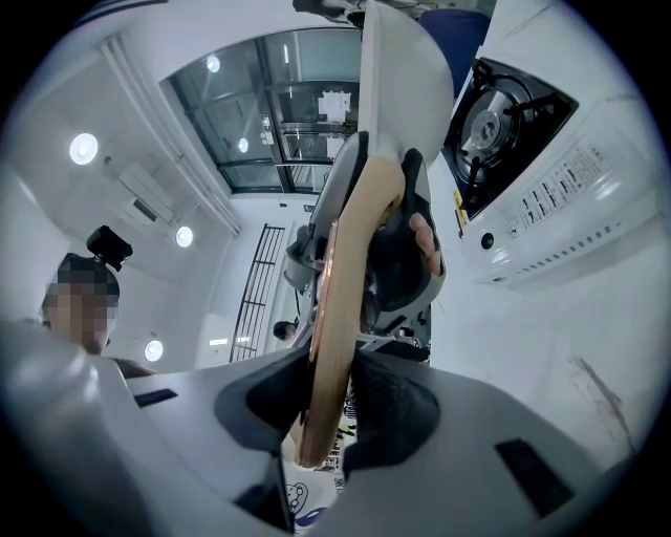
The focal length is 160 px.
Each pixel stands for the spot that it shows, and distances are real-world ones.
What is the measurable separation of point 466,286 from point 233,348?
503.4cm

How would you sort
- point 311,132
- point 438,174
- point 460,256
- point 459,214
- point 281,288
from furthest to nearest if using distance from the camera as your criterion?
point 281,288
point 311,132
point 438,174
point 460,256
point 459,214

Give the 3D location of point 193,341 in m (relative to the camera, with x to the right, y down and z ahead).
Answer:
(-3.929, 2.030, 3.423)

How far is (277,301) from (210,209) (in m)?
3.334

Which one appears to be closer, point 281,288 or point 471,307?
point 471,307

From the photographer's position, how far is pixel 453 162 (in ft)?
0.742

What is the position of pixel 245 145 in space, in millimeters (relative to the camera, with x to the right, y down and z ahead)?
(-1863, -2721, 2663)

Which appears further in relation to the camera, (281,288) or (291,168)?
(281,288)

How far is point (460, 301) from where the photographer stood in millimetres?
288

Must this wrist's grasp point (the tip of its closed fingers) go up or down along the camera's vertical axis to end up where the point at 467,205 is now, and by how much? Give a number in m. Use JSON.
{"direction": "up", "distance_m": 0.158}

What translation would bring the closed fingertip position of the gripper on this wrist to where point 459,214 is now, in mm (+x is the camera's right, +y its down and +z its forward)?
(226, -148, 113)

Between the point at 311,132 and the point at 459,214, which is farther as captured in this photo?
the point at 311,132

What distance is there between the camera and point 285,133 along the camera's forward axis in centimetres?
241.8

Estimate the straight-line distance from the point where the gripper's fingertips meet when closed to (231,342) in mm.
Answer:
4944

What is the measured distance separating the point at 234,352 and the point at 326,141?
5548 millimetres

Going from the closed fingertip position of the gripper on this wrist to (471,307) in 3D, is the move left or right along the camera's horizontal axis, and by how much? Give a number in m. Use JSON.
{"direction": "right", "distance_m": 0.288}

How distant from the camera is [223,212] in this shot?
3965 mm

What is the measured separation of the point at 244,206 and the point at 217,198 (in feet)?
2.603

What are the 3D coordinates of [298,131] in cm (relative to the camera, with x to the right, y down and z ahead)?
(-62.3, -260.4, 237.9)

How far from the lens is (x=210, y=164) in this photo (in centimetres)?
283.0

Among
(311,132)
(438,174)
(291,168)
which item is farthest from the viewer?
(291,168)

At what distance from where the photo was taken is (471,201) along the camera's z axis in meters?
0.188

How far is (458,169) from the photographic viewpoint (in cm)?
21.2

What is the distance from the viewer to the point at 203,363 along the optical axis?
3.479m

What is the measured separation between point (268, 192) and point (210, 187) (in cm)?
160.4

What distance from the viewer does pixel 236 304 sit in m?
4.012

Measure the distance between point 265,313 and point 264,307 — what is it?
149mm
